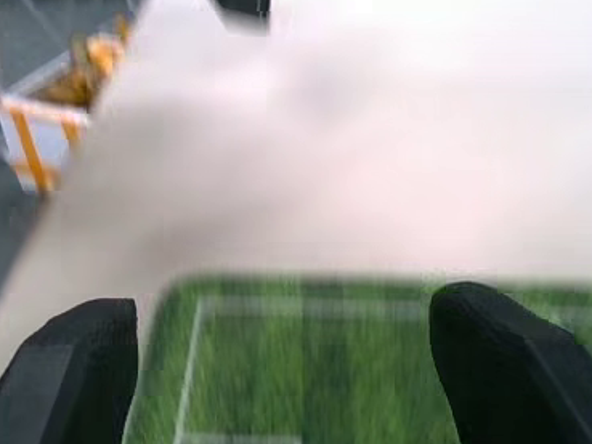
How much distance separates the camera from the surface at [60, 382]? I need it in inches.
It's roughly 2.6 inches from the lens.
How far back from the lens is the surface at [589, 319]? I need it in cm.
19.2 centimetres or so.
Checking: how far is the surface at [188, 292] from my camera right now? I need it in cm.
The depth is 20.5 centimetres.
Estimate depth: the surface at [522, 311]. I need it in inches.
I'd say 3.3 inches.
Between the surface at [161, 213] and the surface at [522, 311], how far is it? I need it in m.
About 0.176 metres.
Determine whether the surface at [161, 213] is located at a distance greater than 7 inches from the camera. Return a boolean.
True
